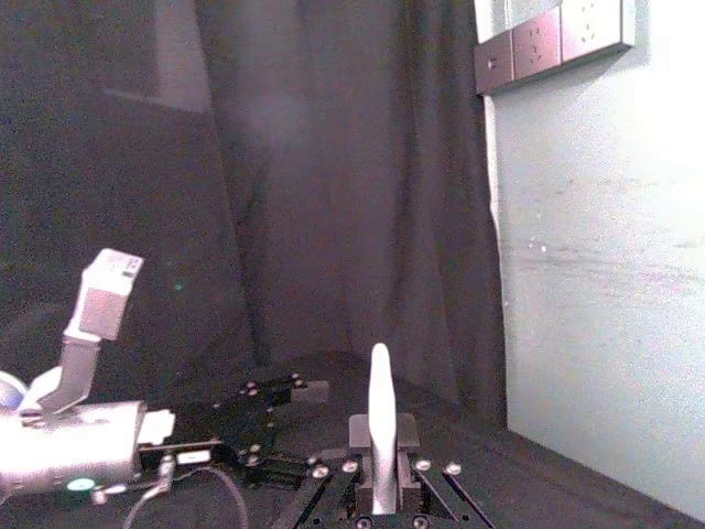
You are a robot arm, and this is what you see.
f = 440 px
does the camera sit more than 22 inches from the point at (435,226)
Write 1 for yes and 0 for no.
1
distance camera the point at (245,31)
It's 685 millimeters away.
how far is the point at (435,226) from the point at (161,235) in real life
467 millimeters or so.
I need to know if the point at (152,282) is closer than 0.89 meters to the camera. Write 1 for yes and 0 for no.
1
